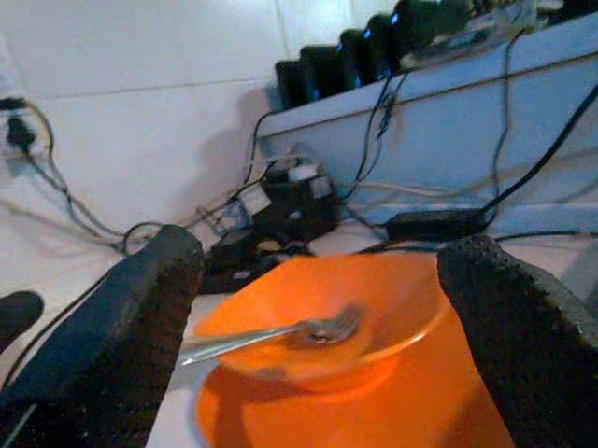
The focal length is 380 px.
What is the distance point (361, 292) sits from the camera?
348 millimetres

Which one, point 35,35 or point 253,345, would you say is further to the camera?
point 35,35

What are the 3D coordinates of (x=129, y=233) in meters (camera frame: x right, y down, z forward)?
(-0.304, 0.025, 0.663)

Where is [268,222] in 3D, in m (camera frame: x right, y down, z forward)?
(-0.057, 0.005, 0.681)

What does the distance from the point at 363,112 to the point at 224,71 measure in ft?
1.152

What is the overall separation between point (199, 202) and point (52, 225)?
0.258 metres

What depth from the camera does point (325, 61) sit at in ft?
2.374

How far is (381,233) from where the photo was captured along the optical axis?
1.945ft

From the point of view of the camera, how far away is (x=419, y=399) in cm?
24.3

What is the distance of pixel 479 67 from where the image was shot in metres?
0.447

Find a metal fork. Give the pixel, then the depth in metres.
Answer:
(280,333), 0.285 metres

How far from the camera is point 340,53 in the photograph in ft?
2.238

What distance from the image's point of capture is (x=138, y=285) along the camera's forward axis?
68 mm

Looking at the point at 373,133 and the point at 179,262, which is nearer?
the point at 179,262

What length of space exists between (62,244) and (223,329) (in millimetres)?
458

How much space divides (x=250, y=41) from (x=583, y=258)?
2.449ft

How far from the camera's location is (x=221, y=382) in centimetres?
28.9

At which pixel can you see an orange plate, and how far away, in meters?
(375, 411), 0.241 meters

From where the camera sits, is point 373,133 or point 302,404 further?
point 373,133
